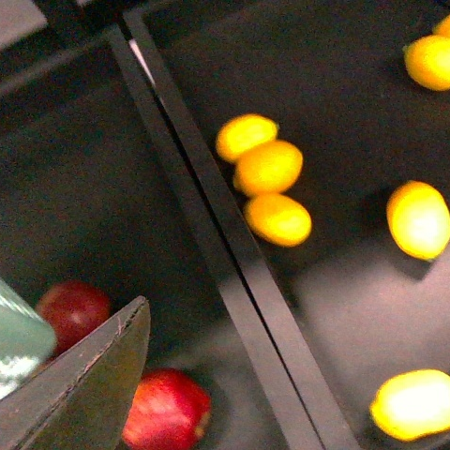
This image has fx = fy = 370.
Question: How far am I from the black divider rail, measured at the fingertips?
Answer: about 11.7 inches

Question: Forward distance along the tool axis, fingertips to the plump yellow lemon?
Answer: about 10.5 inches

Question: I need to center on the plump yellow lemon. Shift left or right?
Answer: right

